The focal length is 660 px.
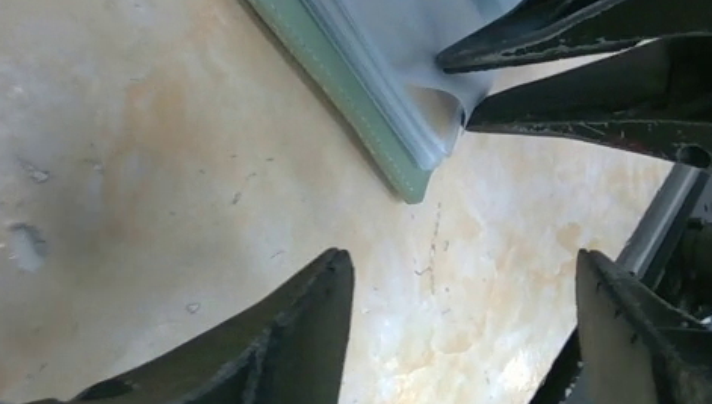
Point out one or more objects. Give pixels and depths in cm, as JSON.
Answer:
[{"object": "holder", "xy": [310, 12], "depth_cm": 17.8}]

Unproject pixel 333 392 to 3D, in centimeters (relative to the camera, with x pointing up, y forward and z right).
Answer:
(-3.7, 13.1, -0.4)

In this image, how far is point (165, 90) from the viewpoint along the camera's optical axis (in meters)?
0.159

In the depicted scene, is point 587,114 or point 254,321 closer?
point 254,321

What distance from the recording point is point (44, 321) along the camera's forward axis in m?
0.141

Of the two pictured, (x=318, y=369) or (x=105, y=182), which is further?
(x=105, y=182)

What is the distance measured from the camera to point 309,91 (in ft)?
0.626

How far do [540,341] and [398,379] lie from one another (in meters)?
0.099

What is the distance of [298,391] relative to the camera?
105 mm

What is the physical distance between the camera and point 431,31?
0.211m

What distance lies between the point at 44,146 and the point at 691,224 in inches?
16.05

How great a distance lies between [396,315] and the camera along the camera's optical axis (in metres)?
0.218

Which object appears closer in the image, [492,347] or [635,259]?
[492,347]

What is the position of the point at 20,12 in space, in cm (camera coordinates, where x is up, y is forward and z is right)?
(3.7, 13.7, -6.4)

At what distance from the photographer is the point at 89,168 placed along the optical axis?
5.78 inches

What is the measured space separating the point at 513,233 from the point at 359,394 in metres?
0.105

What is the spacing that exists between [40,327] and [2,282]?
0.46 inches

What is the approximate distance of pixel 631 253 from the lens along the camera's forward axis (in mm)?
369
